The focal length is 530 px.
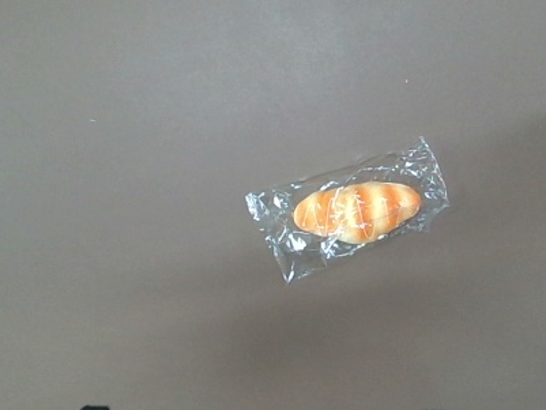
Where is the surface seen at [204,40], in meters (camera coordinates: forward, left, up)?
(0.551, 0.069, 0.169)

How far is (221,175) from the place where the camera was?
0.574 metres

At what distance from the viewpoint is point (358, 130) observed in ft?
1.831

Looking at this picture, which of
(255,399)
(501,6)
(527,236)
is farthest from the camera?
(255,399)

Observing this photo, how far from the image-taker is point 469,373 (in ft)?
1.963

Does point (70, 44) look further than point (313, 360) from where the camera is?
No

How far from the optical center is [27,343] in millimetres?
619

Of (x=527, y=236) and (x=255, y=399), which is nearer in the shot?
(x=527, y=236)

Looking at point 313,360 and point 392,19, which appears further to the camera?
point 313,360

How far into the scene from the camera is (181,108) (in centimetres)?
56.4

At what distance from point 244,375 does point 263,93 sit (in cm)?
32.1

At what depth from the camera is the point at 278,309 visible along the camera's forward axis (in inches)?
23.51

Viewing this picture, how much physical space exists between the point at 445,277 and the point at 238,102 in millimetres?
297

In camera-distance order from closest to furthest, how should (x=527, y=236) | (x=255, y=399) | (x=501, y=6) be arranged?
(x=501, y=6) → (x=527, y=236) → (x=255, y=399)

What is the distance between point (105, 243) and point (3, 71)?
0.206m

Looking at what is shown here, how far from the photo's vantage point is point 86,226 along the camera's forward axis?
59.1 centimetres

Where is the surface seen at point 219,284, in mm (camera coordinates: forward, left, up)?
(595, 59, -89)

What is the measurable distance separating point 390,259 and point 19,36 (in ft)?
1.493

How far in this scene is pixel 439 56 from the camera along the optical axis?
21.31 inches

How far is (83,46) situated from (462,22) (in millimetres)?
389

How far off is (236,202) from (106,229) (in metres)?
0.147

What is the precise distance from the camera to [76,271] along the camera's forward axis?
60.1cm

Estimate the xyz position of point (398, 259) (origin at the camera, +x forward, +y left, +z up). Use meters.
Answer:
(0.580, -0.140, -0.061)
